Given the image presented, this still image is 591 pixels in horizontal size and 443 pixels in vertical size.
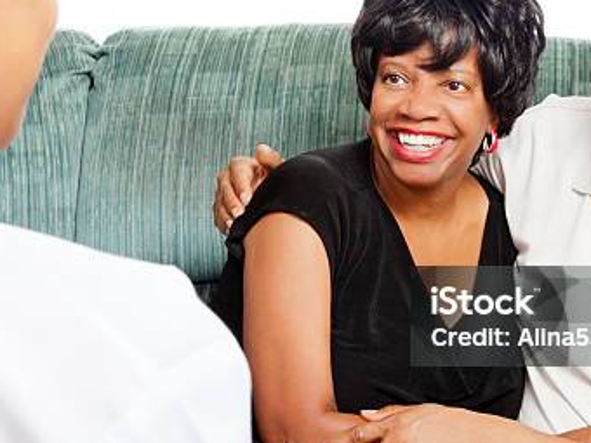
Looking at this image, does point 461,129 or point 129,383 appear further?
point 461,129

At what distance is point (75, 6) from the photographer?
3.01 meters

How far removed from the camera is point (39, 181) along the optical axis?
245 centimetres

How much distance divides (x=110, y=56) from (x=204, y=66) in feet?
0.65

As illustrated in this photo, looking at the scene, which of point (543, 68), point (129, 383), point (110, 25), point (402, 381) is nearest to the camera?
point (129, 383)

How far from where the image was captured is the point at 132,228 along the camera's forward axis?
7.92 ft

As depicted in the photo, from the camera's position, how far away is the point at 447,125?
71.7 inches

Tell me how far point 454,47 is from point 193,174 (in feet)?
2.32

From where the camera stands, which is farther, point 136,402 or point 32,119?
point 32,119

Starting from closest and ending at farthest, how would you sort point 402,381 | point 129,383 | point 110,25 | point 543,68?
point 129,383 < point 402,381 < point 543,68 < point 110,25

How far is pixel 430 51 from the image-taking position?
1.82 m

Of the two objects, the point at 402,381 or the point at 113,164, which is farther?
the point at 113,164

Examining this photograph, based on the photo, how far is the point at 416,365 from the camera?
1840mm

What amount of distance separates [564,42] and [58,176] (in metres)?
0.92

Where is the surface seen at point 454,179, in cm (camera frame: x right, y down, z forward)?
(22, -6, 189)

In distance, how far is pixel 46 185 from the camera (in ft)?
8.04

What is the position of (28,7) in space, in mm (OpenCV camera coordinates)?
(-152, -122, 787)

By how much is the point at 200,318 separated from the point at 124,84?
74.6 inches

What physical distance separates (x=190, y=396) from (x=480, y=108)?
1.30 meters

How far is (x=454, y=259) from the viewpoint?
6.21ft

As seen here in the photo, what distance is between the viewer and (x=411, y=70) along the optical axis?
1.83 m

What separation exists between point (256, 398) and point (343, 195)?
0.29 metres

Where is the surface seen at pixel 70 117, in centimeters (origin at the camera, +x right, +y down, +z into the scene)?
(-40, -19, 247)
